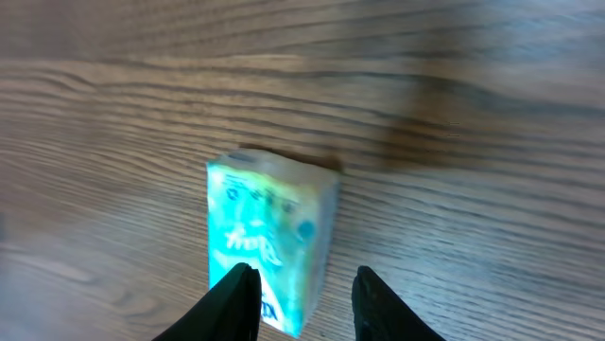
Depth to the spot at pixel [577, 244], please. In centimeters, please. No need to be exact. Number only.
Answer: 10
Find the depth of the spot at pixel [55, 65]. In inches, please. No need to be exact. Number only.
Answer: 7
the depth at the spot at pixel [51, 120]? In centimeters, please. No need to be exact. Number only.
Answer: 20
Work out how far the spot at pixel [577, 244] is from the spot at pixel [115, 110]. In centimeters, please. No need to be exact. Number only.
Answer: 22
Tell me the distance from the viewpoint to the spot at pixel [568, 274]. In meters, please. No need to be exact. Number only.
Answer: 0.11
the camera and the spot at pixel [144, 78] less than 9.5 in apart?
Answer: Yes.
